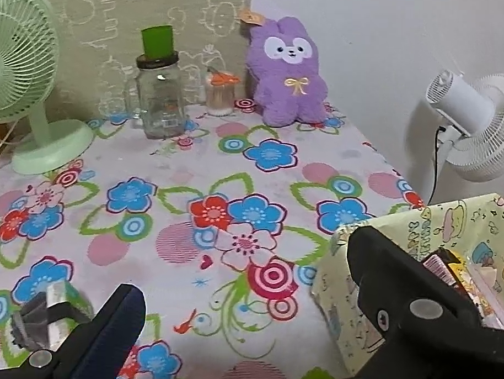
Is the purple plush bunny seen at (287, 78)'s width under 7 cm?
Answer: No
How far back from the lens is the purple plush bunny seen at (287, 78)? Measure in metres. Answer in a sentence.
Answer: From where the picture was taken, the purple plush bunny seen at (287, 78) is about 0.571 m away.
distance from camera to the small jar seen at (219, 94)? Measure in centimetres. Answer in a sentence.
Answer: Measured from the camera, the small jar seen at (219, 94) is 60.4 cm away.
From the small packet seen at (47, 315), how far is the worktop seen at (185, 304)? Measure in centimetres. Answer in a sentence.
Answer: The small packet seen at (47, 315) and the worktop seen at (185, 304) sit about 13.3 cm from each other.
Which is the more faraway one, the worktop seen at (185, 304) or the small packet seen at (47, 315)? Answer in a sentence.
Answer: Between the worktop seen at (185, 304) and the small packet seen at (47, 315), the one lying at greater depth is the worktop.
